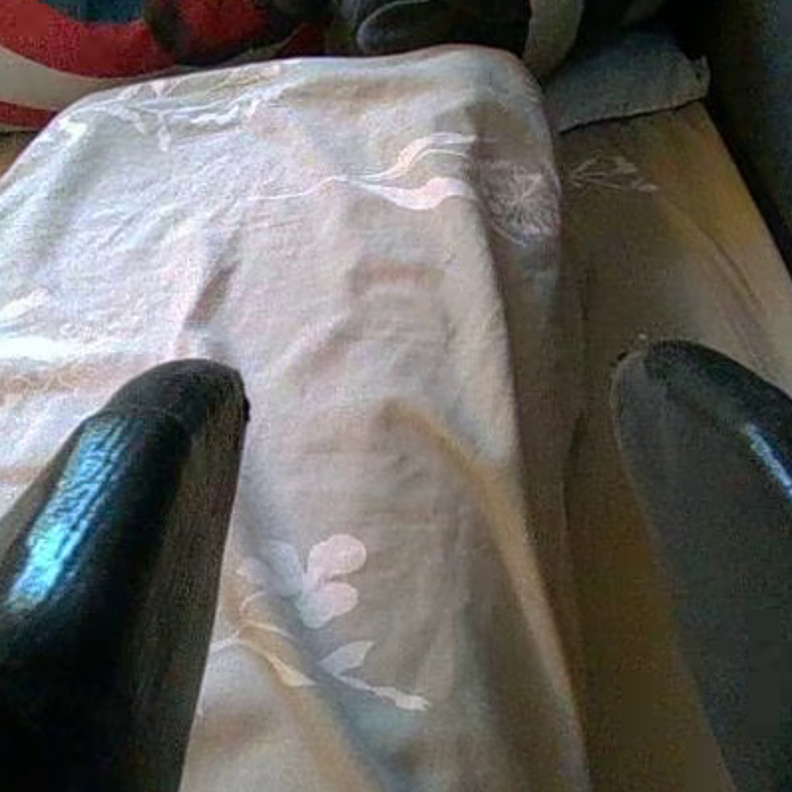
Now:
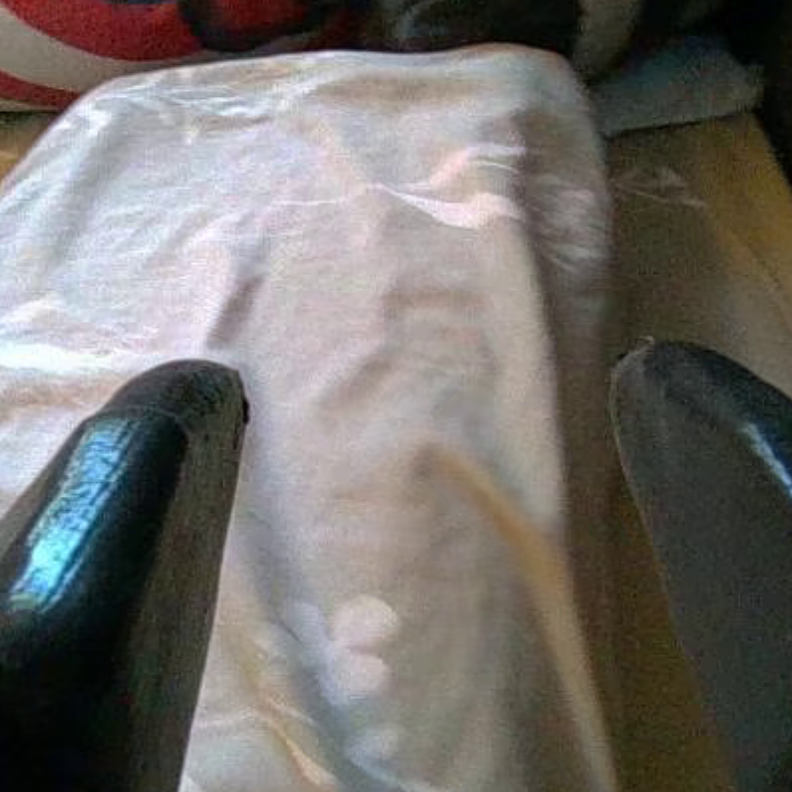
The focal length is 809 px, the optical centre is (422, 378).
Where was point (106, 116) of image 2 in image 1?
[83, 127]
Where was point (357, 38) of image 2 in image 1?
[320, 46]
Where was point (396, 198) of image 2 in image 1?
[359, 187]
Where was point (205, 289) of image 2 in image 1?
[184, 279]
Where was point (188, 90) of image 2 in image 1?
[160, 101]
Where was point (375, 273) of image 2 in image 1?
[340, 255]
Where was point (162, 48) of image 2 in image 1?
[135, 64]
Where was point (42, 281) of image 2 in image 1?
[29, 280]
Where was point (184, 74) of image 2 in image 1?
[156, 87]
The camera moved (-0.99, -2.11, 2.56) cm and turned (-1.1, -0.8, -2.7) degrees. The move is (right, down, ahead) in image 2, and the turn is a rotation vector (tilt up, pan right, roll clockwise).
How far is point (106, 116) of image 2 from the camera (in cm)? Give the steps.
Match in image 1: (83, 127)
Lens distortion: small
Corrected for the turn = (83, 127) rotated by (1.1, 0.8, 2.7) degrees = (107, 96)
Parallax in y = 96 - 116 = -20 px
Pixels from centre = 96 - 378 = -282 px
Depth = (focal length * move down - pixels from centre * move ahead) / parallax = (809 * (-2.11) - (-282) * 2.56) / (-20) = (-1706.99 - (-721.92)) / (-20) = -985.07 / (-20) = 49.3 cm
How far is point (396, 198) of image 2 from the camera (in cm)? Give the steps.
Match in image 1: (359, 187)
Lens distortion: small
Corrected for the turn = (359, 187) rotated by (1.1, 0.8, 2.7) degrees = (380, 168)
Parallax in y = 168 - 198 = -30 px
Pixels from centre = 168 - 378 = -210 px
Depth = (focal length * move down - pixels from centre * move ahead) / parallax = (809 * (-2.11) - (-210) * 2.56) / (-30) = (-1706.99 - (-537.6)) / (-30) = -1169.39 / (-30) = 39.0 cm
